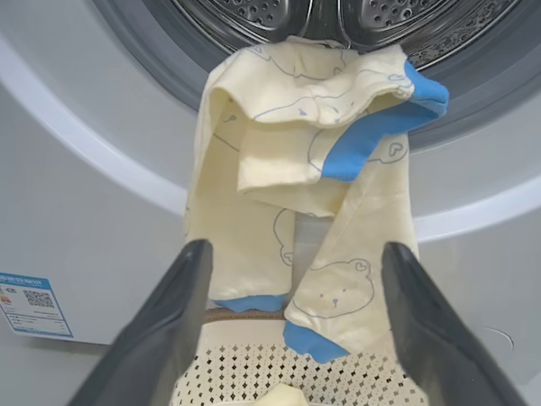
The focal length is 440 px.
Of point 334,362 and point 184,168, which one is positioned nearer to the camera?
point 184,168

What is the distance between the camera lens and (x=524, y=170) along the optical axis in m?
0.314

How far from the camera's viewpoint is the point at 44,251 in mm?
395

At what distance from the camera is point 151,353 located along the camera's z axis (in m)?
0.077

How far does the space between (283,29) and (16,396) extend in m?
0.464

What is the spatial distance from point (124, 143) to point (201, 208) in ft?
0.259

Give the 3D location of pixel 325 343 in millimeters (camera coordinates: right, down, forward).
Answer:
(49, 125, 395)

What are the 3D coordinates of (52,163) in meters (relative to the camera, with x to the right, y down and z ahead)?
(-0.156, -0.028, 0.325)

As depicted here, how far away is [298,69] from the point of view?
30.9 cm

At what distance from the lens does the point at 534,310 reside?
0.402 m

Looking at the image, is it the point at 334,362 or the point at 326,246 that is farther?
the point at 334,362

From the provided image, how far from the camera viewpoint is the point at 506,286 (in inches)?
14.99

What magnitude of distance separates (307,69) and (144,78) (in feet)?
0.367

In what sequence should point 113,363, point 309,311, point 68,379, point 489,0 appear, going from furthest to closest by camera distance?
point 68,379 → point 309,311 → point 489,0 → point 113,363

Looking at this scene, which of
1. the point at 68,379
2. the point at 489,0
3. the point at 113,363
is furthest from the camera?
the point at 68,379

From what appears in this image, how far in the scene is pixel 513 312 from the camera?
407mm

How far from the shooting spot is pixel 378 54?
28.6cm

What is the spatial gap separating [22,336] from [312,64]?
1.517 ft

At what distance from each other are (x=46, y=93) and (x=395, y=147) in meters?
0.239

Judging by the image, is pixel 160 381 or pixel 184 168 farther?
pixel 184 168

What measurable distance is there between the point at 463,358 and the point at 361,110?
0.665ft

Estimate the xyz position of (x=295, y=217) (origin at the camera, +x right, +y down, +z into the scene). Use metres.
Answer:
(0.020, 0.011, 0.339)

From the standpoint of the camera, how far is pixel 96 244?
38.3 centimetres
